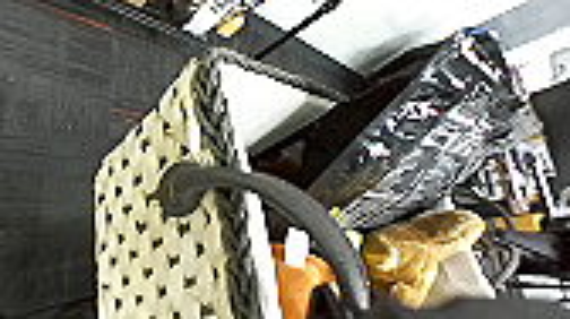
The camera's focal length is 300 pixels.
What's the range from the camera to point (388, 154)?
Approx. 26.4 cm
